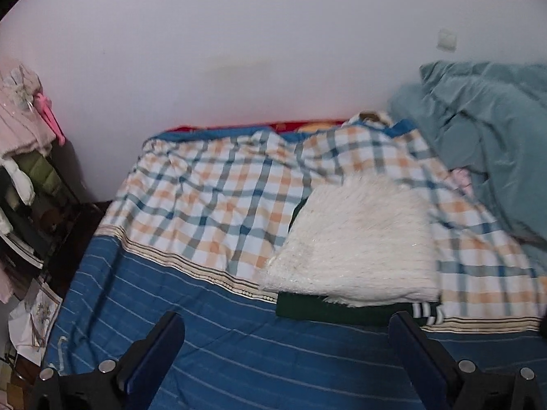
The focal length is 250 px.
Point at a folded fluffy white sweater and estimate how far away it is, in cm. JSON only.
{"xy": [358, 244], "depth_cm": 38.1}
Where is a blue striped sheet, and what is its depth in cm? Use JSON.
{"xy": [262, 391], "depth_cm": 38.1}
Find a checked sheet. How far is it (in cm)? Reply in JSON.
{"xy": [210, 203], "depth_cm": 65.9}
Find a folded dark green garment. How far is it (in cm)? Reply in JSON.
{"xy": [323, 312], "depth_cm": 42.6}
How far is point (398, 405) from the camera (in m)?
0.329
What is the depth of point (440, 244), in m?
0.486
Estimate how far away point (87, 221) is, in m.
1.371
